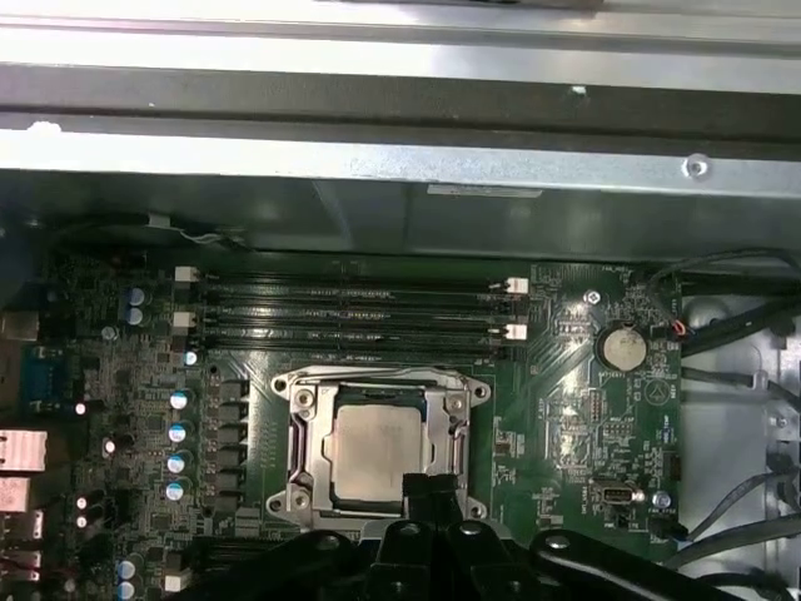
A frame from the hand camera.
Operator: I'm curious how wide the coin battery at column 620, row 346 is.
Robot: Roughly 2.3 centimeters.
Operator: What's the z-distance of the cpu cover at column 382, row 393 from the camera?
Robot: Its depth is about 23.1 centimeters.
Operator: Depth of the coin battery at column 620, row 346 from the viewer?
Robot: Roughly 23.0 centimeters from the viewpoint.
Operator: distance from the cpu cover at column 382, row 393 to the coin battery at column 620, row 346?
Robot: 11.3 centimeters
